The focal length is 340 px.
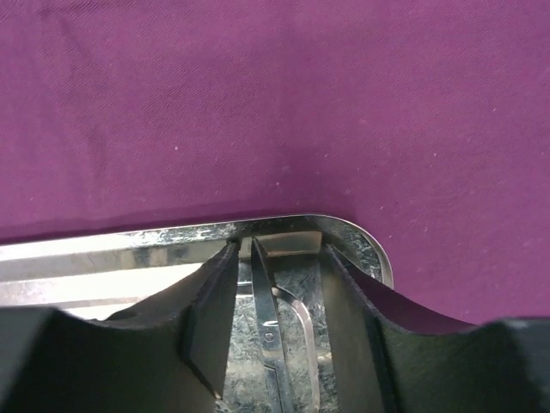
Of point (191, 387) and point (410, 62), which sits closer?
point (191, 387)

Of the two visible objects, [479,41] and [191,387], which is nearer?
[191,387]

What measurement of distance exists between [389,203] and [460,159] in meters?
0.033

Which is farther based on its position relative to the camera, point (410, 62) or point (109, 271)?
point (109, 271)

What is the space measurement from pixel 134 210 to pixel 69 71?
0.060 meters

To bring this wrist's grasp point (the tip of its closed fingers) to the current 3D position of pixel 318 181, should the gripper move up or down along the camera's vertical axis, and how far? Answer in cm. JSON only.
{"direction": "up", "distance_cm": 3.0}

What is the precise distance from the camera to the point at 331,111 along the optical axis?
13.5 cm

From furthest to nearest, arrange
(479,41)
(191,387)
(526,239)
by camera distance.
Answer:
(526,239) → (479,41) → (191,387)

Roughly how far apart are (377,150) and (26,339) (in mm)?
130

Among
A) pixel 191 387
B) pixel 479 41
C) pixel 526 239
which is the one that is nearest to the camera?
pixel 191 387

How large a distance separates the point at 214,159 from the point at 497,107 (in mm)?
115

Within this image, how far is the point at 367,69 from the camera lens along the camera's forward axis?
0.130 metres

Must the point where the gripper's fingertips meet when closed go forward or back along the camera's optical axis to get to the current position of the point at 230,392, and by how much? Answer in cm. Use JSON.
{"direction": "forward", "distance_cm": 2.0}

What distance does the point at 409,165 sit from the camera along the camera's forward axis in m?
0.140

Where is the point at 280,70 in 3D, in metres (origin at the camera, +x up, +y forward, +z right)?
(0.055, 0.131, -0.001)

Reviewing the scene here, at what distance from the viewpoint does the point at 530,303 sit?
15.5 centimetres

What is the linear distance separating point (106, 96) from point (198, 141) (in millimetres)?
41

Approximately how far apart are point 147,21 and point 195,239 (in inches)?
3.48

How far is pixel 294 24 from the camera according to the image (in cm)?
12.6

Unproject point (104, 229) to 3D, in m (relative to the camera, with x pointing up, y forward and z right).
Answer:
(-0.008, 0.151, -0.080)

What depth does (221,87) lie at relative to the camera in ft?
0.437

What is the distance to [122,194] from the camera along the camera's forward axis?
146 mm

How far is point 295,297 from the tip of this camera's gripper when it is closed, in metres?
0.023

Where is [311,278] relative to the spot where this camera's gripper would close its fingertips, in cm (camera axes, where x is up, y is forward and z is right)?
(-1.2, 0.2, 1.5)

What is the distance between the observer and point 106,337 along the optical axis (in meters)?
0.042

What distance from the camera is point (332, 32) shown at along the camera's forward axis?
127mm

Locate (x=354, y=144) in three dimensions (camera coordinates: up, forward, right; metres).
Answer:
(0.028, 0.138, 0.030)
